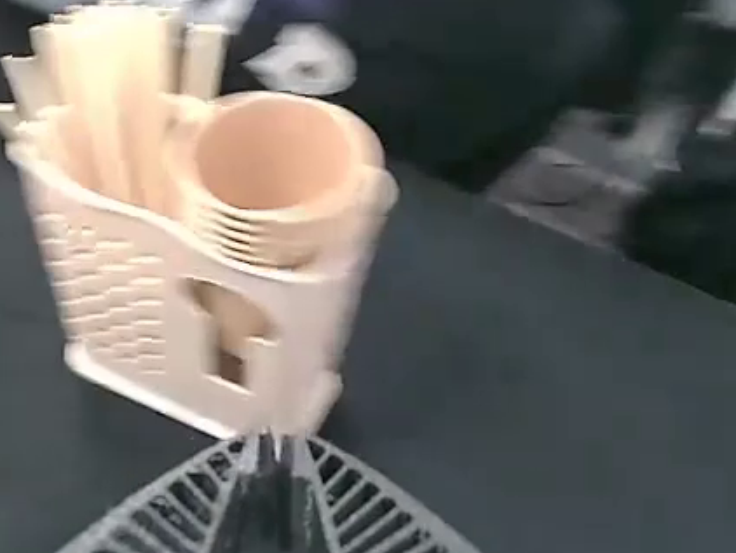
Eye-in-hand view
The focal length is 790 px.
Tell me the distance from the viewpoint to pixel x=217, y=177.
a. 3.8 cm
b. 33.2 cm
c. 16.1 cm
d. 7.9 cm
b

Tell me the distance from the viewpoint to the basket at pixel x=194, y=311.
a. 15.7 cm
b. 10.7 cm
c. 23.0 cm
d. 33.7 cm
d

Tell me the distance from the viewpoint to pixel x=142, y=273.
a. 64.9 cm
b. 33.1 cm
b

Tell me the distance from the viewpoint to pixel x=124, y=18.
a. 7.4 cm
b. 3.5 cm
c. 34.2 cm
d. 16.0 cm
c

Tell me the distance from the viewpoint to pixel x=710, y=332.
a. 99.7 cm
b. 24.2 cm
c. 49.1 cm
c

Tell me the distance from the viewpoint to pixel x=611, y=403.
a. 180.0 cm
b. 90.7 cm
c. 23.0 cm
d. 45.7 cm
d

